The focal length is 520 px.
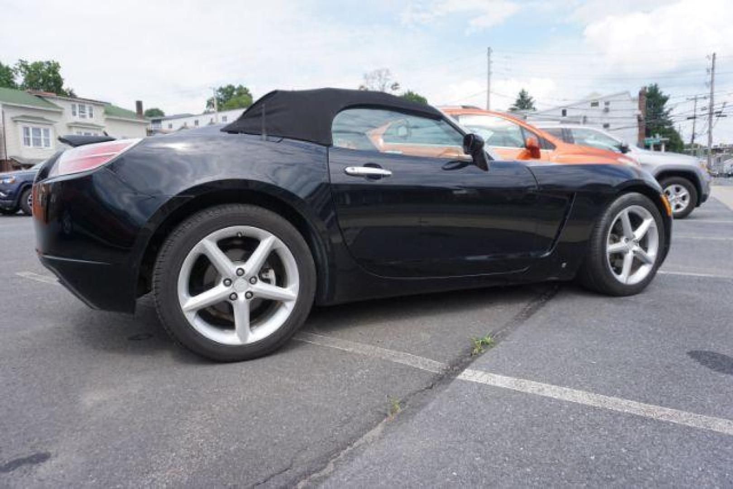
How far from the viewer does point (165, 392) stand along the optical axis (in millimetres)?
2189

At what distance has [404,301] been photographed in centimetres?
351

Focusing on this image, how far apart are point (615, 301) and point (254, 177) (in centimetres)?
255

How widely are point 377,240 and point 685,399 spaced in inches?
60.9

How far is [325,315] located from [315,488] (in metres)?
1.74

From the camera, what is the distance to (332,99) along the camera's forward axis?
2.92 m

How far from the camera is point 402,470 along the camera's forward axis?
165 cm

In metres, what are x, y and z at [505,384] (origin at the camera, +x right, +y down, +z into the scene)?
(0.60, 0.60, 2.24)

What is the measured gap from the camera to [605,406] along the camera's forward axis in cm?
205

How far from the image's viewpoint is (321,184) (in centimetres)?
261

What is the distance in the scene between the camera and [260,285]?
2.50m

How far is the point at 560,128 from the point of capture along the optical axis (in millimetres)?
8469

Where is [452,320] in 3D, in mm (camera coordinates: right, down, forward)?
(511, 455, 3092)

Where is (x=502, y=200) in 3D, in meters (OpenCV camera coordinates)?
(0.81, -0.26, 3.08)

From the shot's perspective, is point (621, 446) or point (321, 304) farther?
point (321, 304)

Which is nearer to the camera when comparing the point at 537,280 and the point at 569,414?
the point at 569,414

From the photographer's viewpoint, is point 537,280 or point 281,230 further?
point 537,280

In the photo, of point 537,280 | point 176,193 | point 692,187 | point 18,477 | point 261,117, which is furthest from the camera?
point 692,187

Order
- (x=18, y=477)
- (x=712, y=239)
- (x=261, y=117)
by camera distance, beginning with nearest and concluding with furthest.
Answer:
(x=18, y=477), (x=261, y=117), (x=712, y=239)

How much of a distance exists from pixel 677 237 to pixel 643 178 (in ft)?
12.6

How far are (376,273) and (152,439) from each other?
138cm

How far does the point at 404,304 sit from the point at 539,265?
0.90 metres

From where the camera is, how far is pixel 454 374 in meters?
2.34
